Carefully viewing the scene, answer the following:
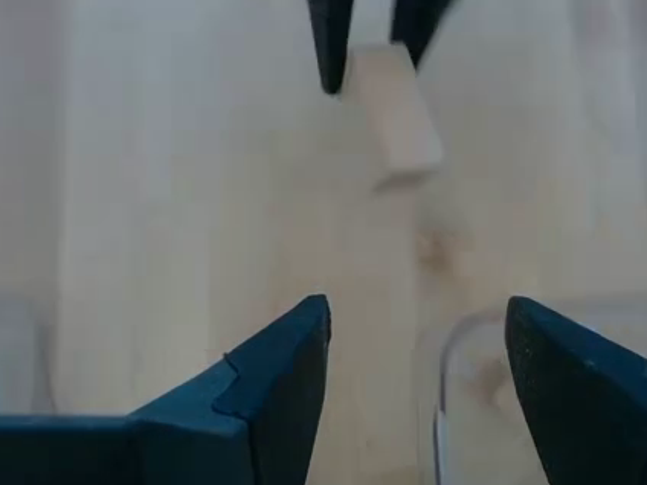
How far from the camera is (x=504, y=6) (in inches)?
14.89

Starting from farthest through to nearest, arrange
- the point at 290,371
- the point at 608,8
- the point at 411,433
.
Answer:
the point at 608,8
the point at 411,433
the point at 290,371

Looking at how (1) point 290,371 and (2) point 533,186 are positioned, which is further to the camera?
(2) point 533,186

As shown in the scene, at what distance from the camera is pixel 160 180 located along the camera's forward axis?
1.130 ft

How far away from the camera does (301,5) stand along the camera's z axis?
1.207 ft

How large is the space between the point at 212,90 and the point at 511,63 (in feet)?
0.746

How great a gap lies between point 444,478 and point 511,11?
0.354 m

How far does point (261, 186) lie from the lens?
0.347m

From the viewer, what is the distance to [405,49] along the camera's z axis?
0.244 m

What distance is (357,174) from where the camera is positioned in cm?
35.2

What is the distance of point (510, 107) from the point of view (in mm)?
366

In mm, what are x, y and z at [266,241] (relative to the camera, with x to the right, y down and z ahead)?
(-38, -1, 342)

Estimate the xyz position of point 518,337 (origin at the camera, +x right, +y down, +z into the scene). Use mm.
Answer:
(38, 19, 94)

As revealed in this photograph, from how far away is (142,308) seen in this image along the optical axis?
1.088 ft

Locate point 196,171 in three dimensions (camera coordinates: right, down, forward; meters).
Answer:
(-0.086, -0.049, 0.347)

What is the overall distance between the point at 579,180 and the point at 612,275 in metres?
0.076

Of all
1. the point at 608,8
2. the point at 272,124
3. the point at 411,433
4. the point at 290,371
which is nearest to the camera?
the point at 290,371

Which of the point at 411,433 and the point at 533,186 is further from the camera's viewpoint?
the point at 533,186

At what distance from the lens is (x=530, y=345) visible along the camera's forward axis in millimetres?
87

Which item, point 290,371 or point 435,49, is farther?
point 435,49

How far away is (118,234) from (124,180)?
0.119 ft

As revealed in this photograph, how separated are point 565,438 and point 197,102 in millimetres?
331

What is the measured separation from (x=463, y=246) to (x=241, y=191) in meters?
0.161
